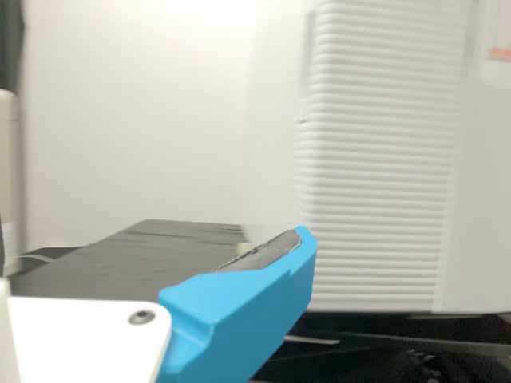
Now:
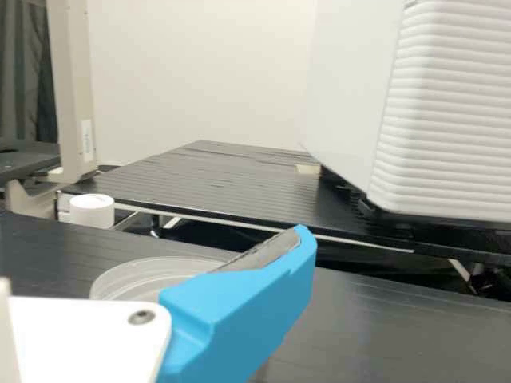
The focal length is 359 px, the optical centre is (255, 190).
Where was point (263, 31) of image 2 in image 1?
[208, 113]
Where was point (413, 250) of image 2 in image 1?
[339, 341]
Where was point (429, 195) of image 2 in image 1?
[338, 292]
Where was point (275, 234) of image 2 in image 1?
hidden
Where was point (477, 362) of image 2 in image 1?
out of view
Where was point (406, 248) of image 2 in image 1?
[333, 339]
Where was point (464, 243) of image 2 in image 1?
[385, 330]
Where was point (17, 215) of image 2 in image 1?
out of view
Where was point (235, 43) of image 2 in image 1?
[182, 124]
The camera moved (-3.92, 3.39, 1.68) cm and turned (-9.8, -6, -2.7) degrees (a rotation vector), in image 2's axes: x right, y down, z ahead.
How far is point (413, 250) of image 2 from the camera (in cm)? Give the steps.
Match in image 1: (339, 341)
Lens distortion: small
With the camera's turn undone = (339, 341) rotated by (9.8, 6, 2.7) degrees = (368, 281)
Shift in x = 368 - 413 = -45 px
Pixels from centre = 368 - 255 = 113 px
Depth = (focal length * move right - pixels from centre * move ahead) / shift = (359 * (-3.92) - 113 * 1.68) / (-45) = (-1407.28 - 189.84) / (-45) = -1597.12 / (-45) = 35.5 cm
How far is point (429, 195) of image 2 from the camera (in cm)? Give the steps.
Match in image 1: (338, 292)
Lens distortion: small
With the camera's turn undone = (338, 292) rotated by (9.8, 6, 2.7) degrees = (372, 235)
Shift in x = 372 - 429 = -57 px
Pixels from centre = 372 - 255 = 117 px
Depth = (focal length * move right - pixels from centre * move ahead) / shift = (359 * (-3.92) - 117 * 1.68) / (-57) = (-1407.28 - 196.56) / (-57) = -1603.84 / (-57) = 28.1 cm
